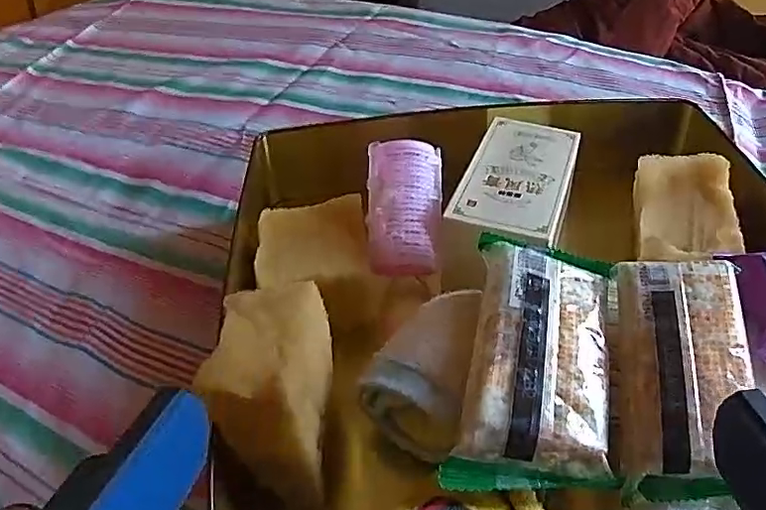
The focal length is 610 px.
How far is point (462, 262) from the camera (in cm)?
28.7
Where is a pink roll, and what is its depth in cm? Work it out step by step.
Pixel: (404, 197)
Edges: (402, 275), (406, 139)
Span in the image = sqrt((406 - 402)**2 + (275 - 139)**2) = 136 px
True span ~ 6.6 cm
Distance = focal length * true span / span in the image = 610 * 6.6 / 136 = 29.6 cm
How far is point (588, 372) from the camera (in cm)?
20.7
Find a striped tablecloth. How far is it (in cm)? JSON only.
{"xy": [63, 150], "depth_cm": 40.6}
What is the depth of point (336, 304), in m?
0.276
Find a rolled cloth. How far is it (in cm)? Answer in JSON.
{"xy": [414, 389], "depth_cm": 21.2}
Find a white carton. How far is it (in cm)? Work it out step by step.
Pixel: (510, 187)
Edges: (468, 166), (568, 193)
Span in the image = sqrt((568 - 468)**2 + (193 - 166)**2) = 104 px
True span ~ 5.2 cm
Distance = focal length * true span / span in the image = 610 * 5.2 / 104 = 30.5 cm
